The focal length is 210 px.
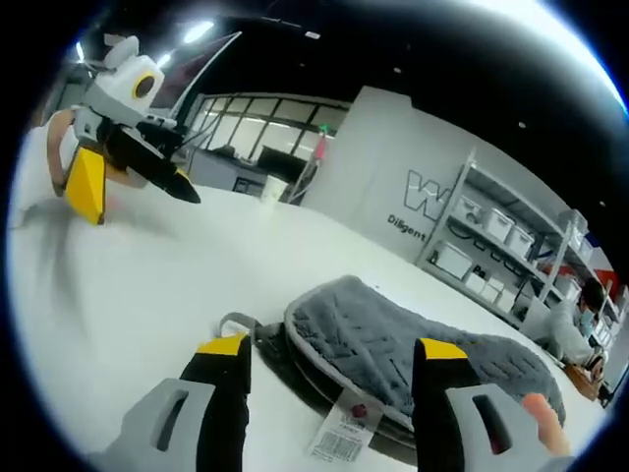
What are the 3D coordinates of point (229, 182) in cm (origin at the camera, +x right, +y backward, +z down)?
(-96.2, -184.5, -62.9)

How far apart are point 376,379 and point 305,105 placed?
4349 mm

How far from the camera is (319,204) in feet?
9.14

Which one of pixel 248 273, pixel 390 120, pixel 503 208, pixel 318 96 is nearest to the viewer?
pixel 248 273

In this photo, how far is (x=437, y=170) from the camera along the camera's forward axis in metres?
2.26

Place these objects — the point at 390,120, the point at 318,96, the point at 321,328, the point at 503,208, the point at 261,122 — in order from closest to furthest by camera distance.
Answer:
the point at 321,328 < the point at 503,208 < the point at 390,120 < the point at 318,96 < the point at 261,122

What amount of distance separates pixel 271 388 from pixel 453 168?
2.86m

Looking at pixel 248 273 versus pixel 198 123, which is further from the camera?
pixel 198 123

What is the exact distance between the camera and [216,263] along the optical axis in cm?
20.6

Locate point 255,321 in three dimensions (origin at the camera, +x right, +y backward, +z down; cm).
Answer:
(-5.1, -13.6, 5.4)

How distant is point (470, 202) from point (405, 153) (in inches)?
42.70

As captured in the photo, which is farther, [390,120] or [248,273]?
[390,120]

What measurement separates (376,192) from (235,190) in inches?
67.00

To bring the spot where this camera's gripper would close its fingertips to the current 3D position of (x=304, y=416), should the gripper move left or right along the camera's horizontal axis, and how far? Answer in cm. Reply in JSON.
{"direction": "left", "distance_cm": 2.4}

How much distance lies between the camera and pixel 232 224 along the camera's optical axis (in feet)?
1.10

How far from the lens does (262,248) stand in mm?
307

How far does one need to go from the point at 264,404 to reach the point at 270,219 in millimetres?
441

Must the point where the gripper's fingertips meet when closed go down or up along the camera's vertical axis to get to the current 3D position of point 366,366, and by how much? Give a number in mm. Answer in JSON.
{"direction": "down", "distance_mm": 23}

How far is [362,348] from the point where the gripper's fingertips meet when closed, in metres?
0.03

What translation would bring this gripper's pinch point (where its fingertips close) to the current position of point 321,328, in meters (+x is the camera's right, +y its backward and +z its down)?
(-0.014, -0.012, 0.004)

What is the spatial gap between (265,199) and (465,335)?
613 mm

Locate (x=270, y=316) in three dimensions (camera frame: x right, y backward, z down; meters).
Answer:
(-0.050, -0.174, 0.063)

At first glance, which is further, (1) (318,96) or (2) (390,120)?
(1) (318,96)

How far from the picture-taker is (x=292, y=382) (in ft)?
0.38

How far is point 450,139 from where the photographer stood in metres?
2.13

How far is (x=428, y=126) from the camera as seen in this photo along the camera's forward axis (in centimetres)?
221.4

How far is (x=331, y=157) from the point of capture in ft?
8.72
